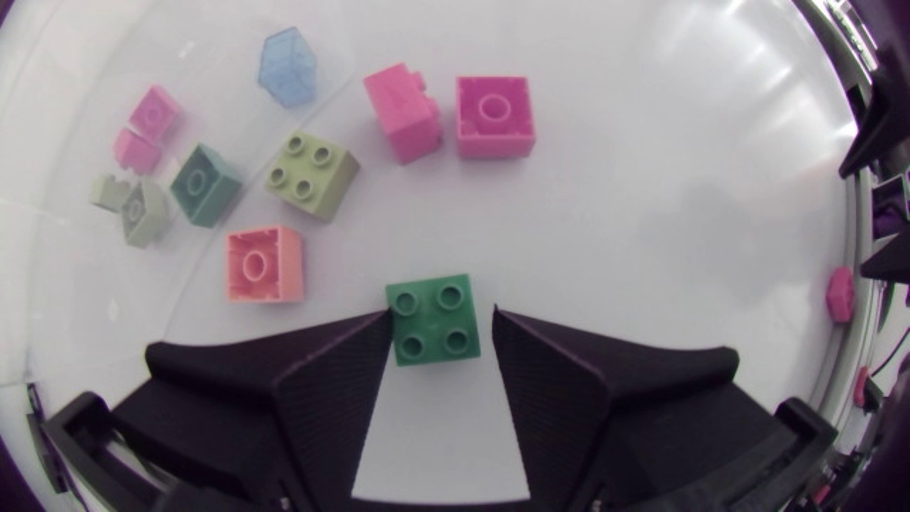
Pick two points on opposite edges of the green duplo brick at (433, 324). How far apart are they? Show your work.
True size ~ 3.1 cm
Edge pixels: (427, 278), (438, 362)
Size in pixels = sqrt((438 - 427)**2 + (362 - 278)**2) = 85 px
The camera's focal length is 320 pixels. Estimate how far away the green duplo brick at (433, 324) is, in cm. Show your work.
Depth = focal length * true size / size in pixels = 320 * 3.1 / 85 = 11.7 cm
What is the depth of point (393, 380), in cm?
12.9
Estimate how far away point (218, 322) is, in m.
0.14
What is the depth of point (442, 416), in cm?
12.4
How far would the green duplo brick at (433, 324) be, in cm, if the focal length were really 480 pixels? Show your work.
Depth = focal length * true size / size in pixels = 480 * 3.1 / 85 = 17.5 cm
